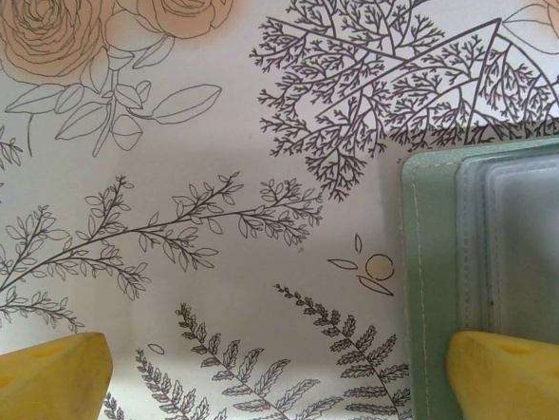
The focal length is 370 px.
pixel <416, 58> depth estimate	9.2 cm
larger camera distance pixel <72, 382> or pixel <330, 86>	pixel <330, 86>
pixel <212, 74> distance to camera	9.9 cm
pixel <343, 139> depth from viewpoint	9.6 cm
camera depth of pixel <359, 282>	9.9 cm
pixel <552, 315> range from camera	8.8 cm
